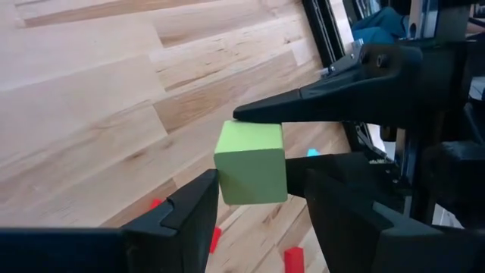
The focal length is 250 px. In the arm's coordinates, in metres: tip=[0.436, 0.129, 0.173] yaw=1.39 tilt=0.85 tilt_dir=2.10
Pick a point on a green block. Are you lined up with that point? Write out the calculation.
Green block: pixel (251, 163)
Spot straight below the gripper: (260, 181)
Error right in the image ≈ -0.006 m
Error up in the image ≈ 0.008 m
Image right, in the arm's axes = (cos(yaw), sin(yaw)) = (cos(1.39), sin(1.39)) = (0.180, 0.984)
Image up, in the arm's axes = (-sin(yaw), cos(yaw)) = (-0.984, 0.180)
Move = error right · image right + error up · image up = -0.006 · (0.180, 0.984) + 0.008 · (-0.984, 0.180) = (-0.009, -0.004) m
Target = tip + move = (0.436, 0.129) + (-0.009, -0.004) = (0.427, 0.125) m
Distance to move = √((-0.009)² + (-0.004)²) = 0.010 m
Lined up (within 0.02 m)? 0.010 < 0.02, so yes
